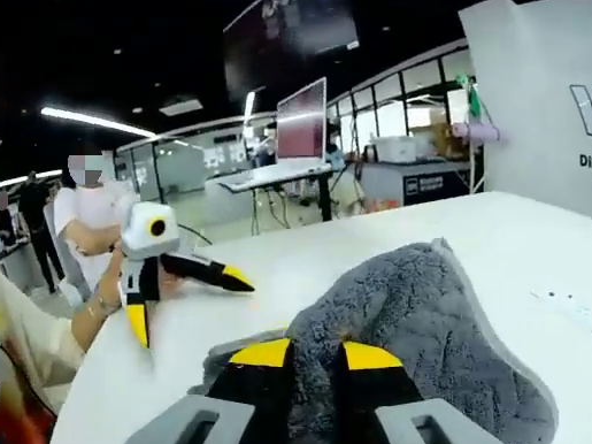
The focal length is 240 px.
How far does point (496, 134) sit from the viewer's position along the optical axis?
1499 mm

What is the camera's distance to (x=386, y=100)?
422.6 centimetres

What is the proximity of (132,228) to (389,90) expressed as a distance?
16.519ft

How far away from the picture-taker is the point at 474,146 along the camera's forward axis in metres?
1.756

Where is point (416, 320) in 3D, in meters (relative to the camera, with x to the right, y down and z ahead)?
(0.065, 0.053, 0.112)

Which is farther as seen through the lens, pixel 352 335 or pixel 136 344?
pixel 136 344

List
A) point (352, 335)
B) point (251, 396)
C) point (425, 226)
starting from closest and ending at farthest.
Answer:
point (251, 396)
point (352, 335)
point (425, 226)

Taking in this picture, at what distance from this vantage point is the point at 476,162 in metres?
1.995

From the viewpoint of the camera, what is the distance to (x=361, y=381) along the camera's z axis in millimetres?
70

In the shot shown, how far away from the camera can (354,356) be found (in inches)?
3.39

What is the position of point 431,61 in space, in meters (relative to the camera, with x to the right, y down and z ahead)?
(2.103, -2.602, 2.811)

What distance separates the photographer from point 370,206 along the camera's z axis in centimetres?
229.1

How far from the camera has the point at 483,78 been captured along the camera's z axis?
1.613m

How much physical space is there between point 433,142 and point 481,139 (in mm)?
640

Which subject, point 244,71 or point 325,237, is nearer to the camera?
point 325,237

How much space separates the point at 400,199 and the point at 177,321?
204.2 cm

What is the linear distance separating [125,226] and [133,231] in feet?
0.062

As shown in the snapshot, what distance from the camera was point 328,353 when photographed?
0.098m

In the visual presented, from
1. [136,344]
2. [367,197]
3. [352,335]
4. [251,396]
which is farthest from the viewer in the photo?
[367,197]

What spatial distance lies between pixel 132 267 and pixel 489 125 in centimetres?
243.9

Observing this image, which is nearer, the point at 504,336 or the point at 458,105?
the point at 504,336

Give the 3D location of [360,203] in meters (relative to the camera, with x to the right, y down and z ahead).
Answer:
(0.661, -0.198, 2.442)

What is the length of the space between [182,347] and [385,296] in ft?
0.749
